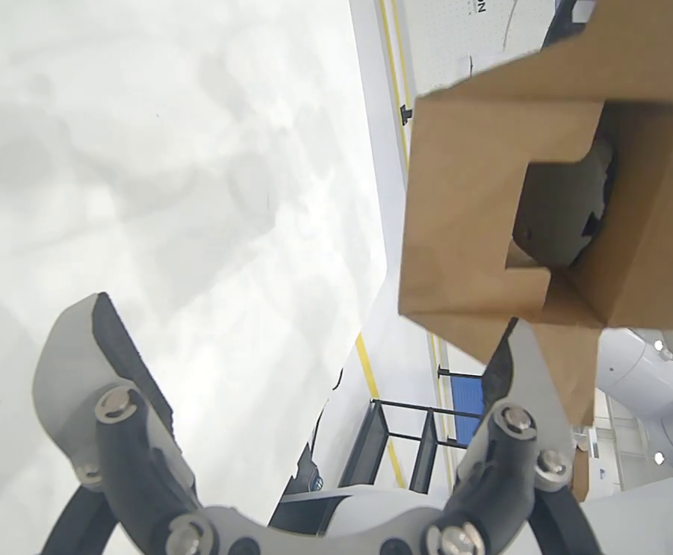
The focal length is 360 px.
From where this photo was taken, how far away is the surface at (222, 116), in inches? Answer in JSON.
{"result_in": 12.3}

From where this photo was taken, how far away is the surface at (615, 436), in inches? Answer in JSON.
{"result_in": 162.0}

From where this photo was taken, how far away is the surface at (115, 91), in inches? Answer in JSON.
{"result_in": 8.7}

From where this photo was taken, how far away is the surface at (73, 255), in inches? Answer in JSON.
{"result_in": 7.8}

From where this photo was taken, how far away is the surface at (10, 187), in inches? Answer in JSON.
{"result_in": 6.6}

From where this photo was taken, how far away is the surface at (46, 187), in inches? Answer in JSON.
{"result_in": 7.3}

